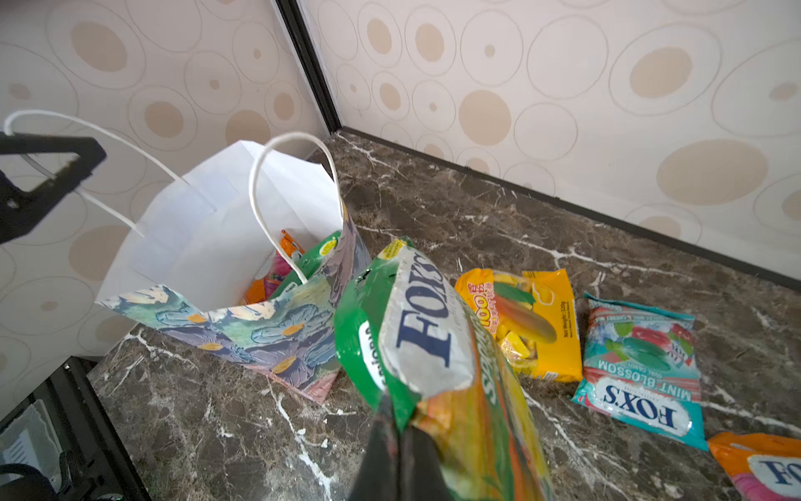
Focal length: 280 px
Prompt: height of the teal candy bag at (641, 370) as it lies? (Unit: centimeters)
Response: 3.9

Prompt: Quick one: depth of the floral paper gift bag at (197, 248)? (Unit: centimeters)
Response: 32.5

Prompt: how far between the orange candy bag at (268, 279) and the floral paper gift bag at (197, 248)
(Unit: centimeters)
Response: 9.6

